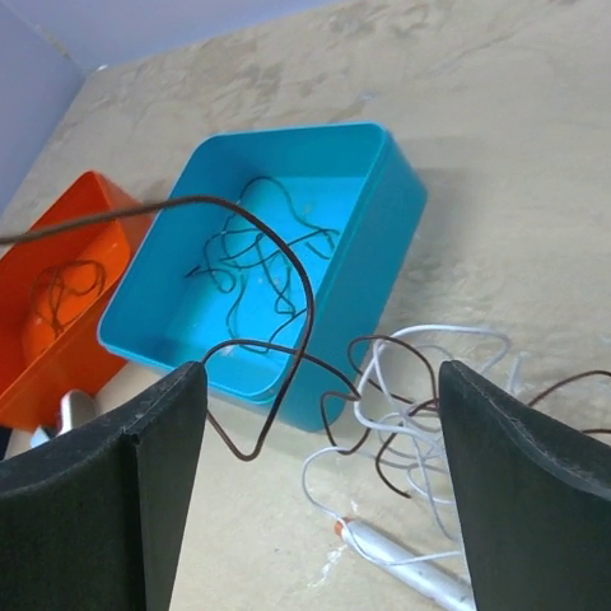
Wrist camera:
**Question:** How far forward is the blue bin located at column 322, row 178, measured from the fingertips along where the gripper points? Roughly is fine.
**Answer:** 27 centimeters.

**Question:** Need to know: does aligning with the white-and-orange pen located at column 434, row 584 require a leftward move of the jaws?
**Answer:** Nope.

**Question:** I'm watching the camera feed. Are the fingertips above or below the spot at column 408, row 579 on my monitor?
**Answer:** Above.

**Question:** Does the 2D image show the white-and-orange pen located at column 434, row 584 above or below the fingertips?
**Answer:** Below.

